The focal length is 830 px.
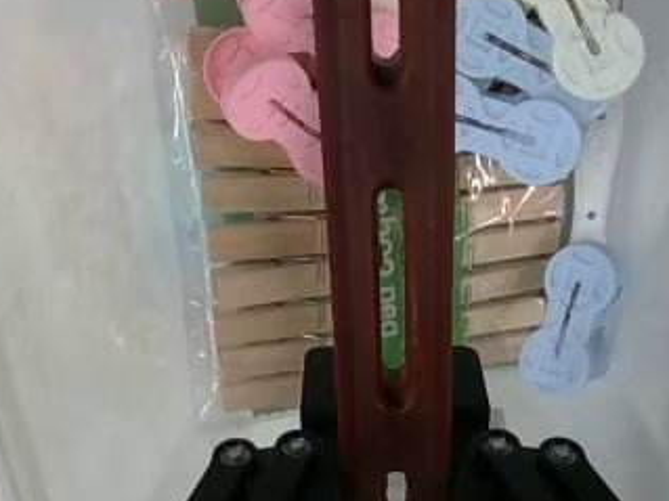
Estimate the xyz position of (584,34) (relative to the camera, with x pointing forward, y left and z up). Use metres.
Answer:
(0.237, -0.071, 0.061)

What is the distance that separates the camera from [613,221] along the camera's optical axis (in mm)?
280

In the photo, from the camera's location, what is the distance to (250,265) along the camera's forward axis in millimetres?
272

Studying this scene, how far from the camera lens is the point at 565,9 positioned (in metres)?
0.236

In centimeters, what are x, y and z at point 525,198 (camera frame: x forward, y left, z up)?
(26.5, -6.1, 1.7)

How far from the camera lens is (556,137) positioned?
0.249 metres

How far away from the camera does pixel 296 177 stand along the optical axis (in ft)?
0.847

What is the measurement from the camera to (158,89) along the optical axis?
26.7 centimetres

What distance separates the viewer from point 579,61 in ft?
0.783

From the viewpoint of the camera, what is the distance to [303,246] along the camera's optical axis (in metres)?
0.268

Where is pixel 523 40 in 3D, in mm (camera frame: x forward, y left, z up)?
(240, -54, 60)

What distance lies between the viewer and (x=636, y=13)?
0.260 metres
